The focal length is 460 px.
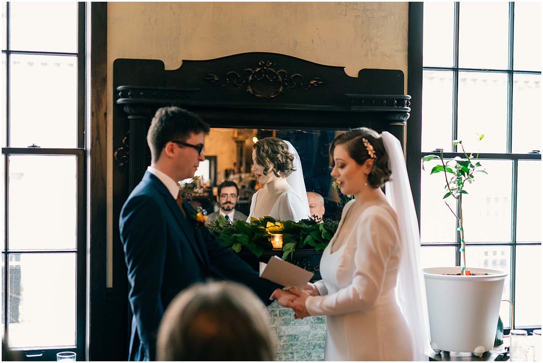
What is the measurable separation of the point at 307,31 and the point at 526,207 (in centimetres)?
215

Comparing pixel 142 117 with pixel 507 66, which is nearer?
pixel 142 117

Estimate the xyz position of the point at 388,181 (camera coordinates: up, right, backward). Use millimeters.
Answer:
(0, 548, -2129)

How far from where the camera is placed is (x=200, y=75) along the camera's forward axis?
2.85 meters

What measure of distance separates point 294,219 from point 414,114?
1.16 meters

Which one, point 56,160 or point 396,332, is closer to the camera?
point 396,332

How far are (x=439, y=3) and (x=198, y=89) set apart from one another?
193 cm

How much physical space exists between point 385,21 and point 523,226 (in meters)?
1.89

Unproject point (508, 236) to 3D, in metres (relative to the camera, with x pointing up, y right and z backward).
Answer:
(-0.42, 1.82, -3.49)

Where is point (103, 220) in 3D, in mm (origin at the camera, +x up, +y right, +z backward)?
(-242, -1039, -2822)

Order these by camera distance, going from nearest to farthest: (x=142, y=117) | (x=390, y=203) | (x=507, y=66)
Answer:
(x=390, y=203) < (x=142, y=117) < (x=507, y=66)

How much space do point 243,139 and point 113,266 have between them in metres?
1.13

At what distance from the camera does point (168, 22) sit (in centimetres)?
288

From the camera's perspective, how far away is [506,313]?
11.6ft

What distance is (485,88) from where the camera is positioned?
3.44 meters

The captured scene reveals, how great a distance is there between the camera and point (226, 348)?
0.84 metres

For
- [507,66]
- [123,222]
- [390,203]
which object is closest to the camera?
[123,222]

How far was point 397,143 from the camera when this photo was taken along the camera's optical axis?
2131 millimetres

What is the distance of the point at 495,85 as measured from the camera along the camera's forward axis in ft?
11.3

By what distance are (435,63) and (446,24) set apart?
0.29m

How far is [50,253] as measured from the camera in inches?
117

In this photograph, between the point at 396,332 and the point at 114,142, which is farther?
the point at 114,142

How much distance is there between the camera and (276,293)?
7.61ft
